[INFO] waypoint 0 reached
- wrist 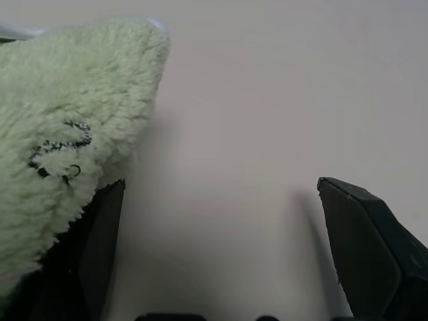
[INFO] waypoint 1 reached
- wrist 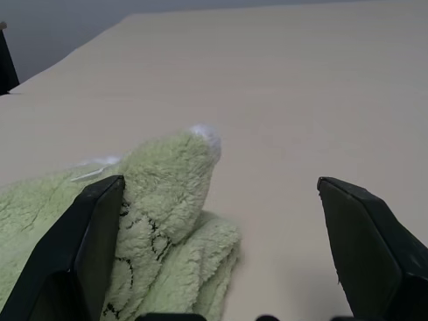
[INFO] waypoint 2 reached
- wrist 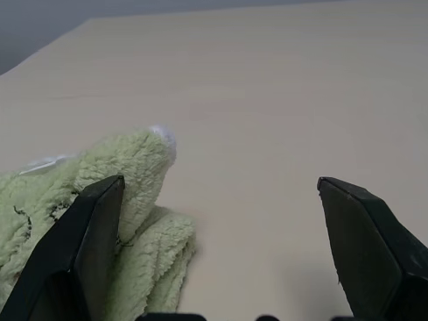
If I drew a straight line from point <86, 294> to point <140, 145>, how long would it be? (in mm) 61 mm
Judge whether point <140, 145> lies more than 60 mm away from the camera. yes
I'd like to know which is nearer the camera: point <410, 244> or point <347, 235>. point <410, 244>
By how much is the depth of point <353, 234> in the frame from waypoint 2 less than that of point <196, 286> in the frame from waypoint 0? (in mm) 28 mm
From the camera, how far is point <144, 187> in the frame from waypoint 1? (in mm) 131 mm
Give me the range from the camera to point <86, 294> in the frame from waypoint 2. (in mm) 81 mm
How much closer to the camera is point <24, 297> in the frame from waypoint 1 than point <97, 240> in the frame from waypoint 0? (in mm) 25 mm
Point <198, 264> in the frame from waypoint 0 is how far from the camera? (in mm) 131 mm
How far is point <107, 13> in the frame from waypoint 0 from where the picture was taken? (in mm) 196 mm
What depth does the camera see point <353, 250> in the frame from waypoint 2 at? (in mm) 100 mm
